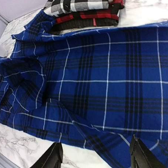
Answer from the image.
the hem seen at <102, 144> / the spot at <109, 19> distance	0.318 m
the hem seen at <102, 144> range from camera	0.184 m
real distance the spot at <100, 164> to the spot at <44, 155>	0.222 m
greater camera distance (the spot at <109, 19>, the spot at <100, 164>)	The spot at <109, 19>
the spot at <134, 144> compared to the spot at <100, 111>, nearer	The spot at <134, 144>
the spot at <87, 87> or the spot at <44, 155> farther away	The spot at <87, 87>
the spot at <107, 29> distance from lens	0.253 m
